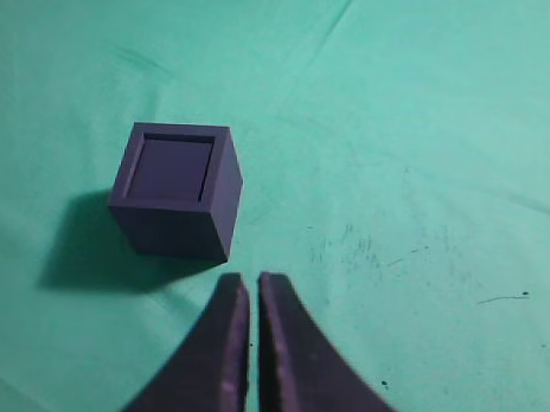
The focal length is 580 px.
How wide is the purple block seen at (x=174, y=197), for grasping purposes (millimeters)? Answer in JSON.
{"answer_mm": 105}

